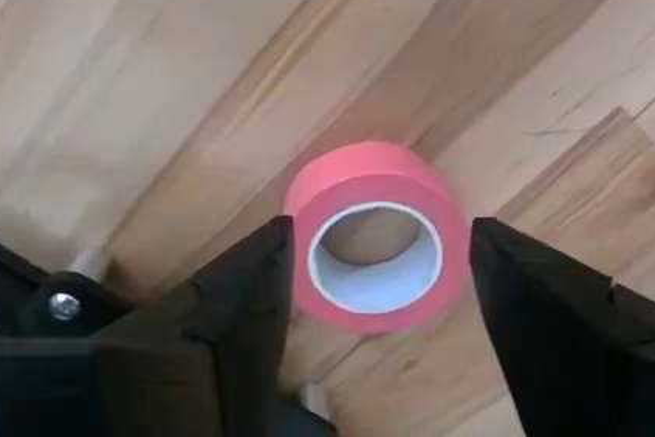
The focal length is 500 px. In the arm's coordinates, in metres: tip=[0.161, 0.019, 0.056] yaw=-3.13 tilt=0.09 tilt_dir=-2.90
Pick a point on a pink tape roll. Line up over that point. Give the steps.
Pink tape roll: at (377, 256)
Going straight down, the gripper lands at: (361, 183)
Error right in the picture ~ 0.010 m
Error up in the picture ~ -0.040 m
Picture right, in the arm's axes = (cos(yaw), sin(yaw)) = (cos(-3.13), sin(-3.13)) = (-1.000, -0.012)
Picture up, in the arm's axes = (-sin(yaw), cos(yaw)) = (0.012, -1.000)
Move = error right * picture right + error up * picture up = 0.010 * (-1.000, -0.012) + (-0.040) * (0.012, -1.000) = (-0.010, 0.040) m
Target = tip + move = (0.161, 0.019) + (-0.010, 0.040) = (0.151, 0.059) m
Length of the move = sqrt((-0.010)**2 + 0.040**2) = 0.041 m
Lined up already (within 0.02 m)? 0.041 >= 0.02, so no
